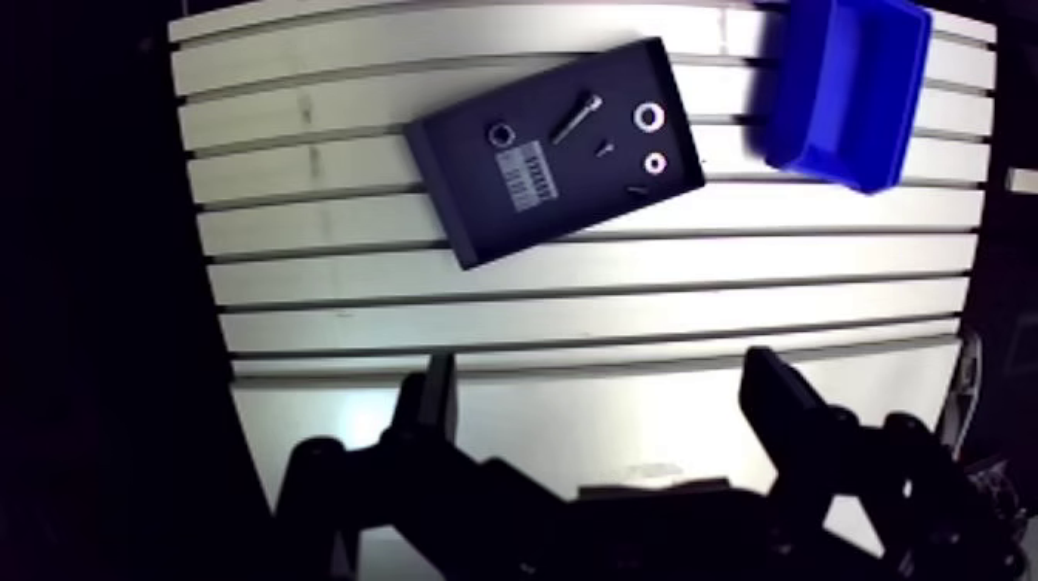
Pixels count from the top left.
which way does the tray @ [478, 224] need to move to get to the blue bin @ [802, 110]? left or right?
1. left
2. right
2. right
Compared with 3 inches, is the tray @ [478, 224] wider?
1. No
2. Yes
2. Yes
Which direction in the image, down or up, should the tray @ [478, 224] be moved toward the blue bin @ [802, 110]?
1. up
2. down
1. up
